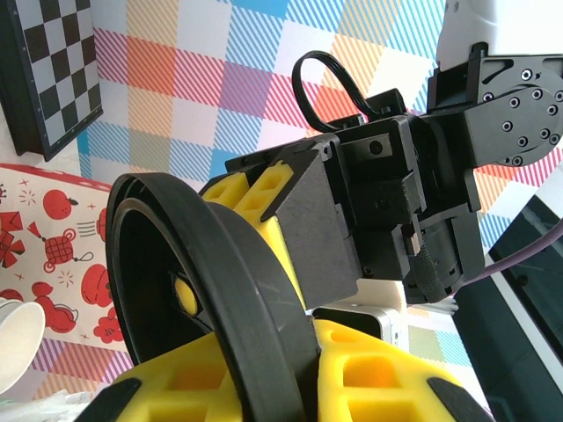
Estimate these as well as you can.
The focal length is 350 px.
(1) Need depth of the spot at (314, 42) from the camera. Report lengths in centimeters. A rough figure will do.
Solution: About 57cm
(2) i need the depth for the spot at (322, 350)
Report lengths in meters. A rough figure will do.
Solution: About 0.07m
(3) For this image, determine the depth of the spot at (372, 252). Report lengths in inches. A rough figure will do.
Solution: About 6in
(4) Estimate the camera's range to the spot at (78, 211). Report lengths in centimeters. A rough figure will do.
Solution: About 44cm
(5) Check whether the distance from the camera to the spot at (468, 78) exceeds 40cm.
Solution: No
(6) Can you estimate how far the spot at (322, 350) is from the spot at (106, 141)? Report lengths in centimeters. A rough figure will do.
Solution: About 76cm
